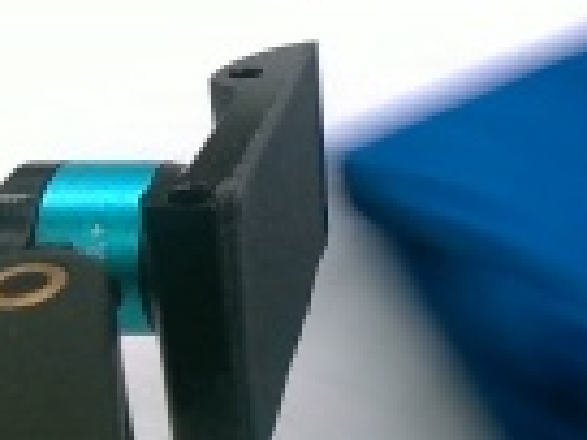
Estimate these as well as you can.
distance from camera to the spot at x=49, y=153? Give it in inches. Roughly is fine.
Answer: 7 inches
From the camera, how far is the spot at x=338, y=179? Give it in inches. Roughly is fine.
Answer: 6 inches
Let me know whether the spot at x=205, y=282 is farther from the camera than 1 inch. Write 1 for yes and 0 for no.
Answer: 1
